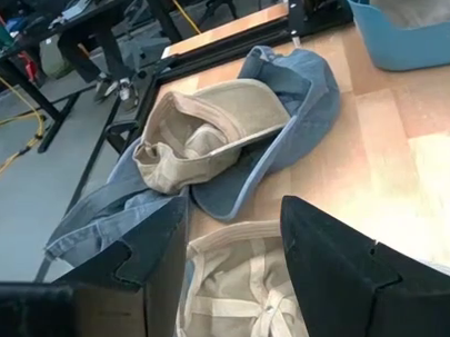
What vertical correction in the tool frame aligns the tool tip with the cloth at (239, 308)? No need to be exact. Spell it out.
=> down one hundred eighty-eight millimetres
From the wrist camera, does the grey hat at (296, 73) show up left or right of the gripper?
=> right
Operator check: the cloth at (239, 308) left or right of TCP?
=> right
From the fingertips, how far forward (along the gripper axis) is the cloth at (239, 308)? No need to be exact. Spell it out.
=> one hundred sixty-three millimetres
